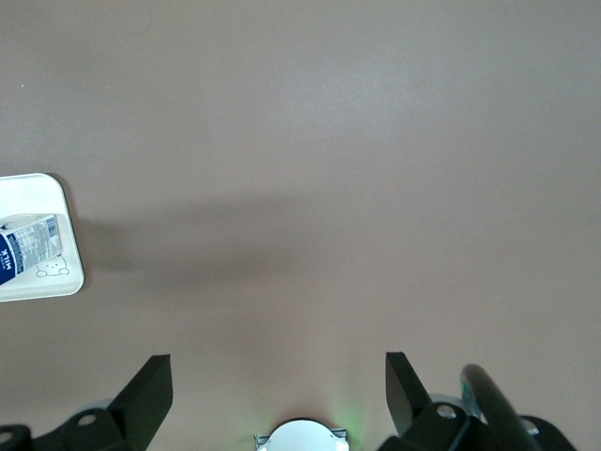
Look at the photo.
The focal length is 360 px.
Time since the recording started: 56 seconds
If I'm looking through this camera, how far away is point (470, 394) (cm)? I'd estimate 11.8 cm.
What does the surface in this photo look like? A plain, smooth greyish-beige surface.
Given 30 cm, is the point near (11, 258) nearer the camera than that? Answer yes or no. No
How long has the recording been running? 56 seconds
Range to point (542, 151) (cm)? I'd say 60.7 cm.
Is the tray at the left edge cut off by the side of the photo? Yes, it is.
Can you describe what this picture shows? A mostly bare greyish-beige surface is seen from above, with a white tray holding a blue and white package at the left edge and black gripper parts along the bottom.
